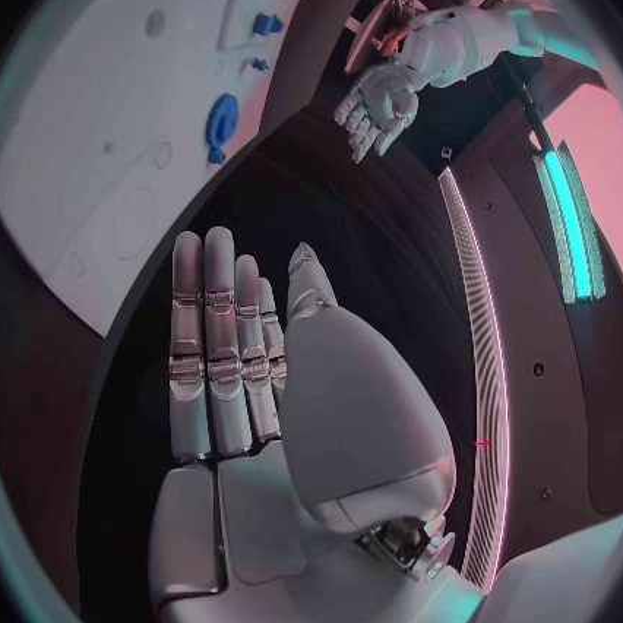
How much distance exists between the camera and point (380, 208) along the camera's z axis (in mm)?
1103

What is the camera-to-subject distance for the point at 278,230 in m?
0.683

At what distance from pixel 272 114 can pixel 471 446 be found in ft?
5.238

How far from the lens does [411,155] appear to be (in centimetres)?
211.6

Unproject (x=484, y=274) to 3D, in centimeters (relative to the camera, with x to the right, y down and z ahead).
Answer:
(157.5, -28.9, 137.6)

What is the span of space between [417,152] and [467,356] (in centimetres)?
254.0

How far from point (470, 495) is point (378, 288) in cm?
119.0

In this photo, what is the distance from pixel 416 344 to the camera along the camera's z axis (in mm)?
858

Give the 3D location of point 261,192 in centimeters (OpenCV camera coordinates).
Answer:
(-19.6, -36.9, 70.3)

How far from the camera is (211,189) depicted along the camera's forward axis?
30.2 centimetres

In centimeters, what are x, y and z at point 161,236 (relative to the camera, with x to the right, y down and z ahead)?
(-20.4, -8.4, 21.9)

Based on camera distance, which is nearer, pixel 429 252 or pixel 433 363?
pixel 433 363

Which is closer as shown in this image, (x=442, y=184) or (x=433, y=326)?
(x=433, y=326)

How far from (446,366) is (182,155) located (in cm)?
126.5

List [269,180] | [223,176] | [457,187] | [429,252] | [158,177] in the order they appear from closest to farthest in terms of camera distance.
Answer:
1. [158,177]
2. [223,176]
3. [269,180]
4. [429,252]
5. [457,187]

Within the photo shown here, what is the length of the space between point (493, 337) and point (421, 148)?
2.428m

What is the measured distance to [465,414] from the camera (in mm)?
928

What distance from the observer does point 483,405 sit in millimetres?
980

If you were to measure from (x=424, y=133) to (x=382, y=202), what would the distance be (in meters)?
2.177

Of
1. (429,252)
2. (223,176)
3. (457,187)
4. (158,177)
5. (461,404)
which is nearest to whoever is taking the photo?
(158,177)

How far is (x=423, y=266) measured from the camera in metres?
1.140

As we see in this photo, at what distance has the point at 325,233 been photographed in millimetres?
790

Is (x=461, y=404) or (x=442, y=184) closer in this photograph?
(x=461, y=404)
